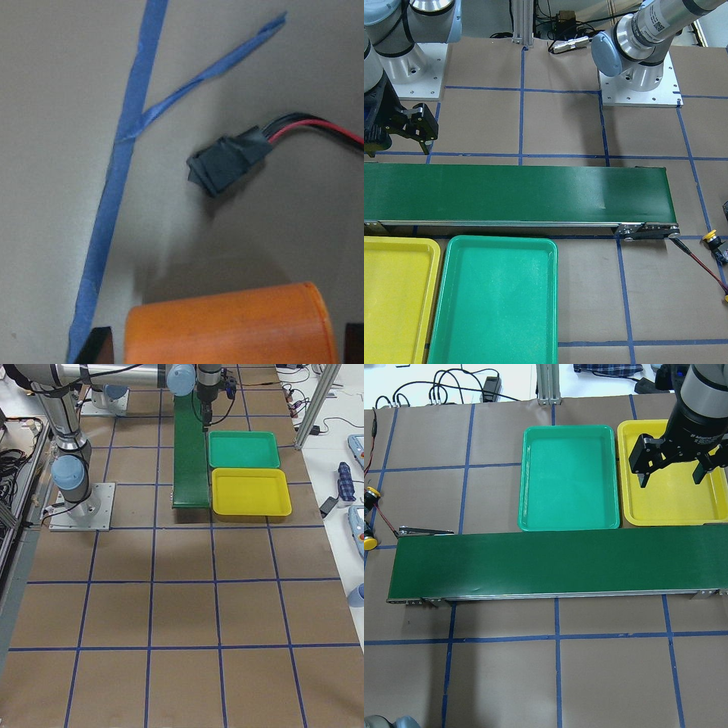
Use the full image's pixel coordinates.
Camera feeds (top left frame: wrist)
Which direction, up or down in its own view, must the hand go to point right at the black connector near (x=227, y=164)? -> up
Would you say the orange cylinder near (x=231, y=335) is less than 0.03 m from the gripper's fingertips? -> Yes
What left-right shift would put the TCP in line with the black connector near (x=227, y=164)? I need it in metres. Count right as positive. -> 0.001
